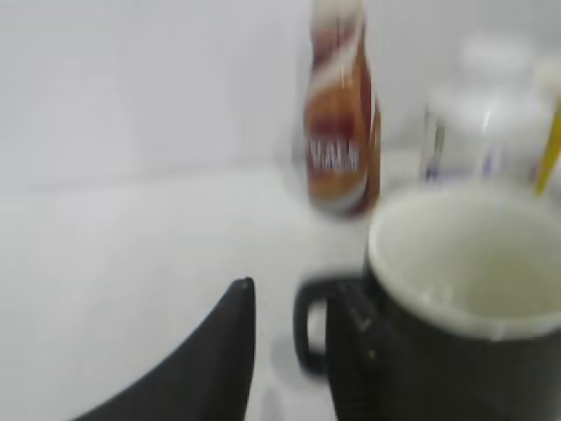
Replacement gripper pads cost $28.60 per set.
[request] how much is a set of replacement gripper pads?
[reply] $28.60 per set
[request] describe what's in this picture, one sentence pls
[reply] Dark gripper fingers are near the handle of a black mug with a pale interior on a white surface, with a brown bottle and a blurry white container behind it.
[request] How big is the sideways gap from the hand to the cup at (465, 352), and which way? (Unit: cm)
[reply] 5.6 right
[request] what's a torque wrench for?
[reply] It tightens a bolt or nut to a specific torque.
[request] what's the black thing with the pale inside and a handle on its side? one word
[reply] Mug
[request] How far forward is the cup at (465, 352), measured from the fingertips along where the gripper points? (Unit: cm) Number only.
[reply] 1.3
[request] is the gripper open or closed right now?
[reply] Slightly open
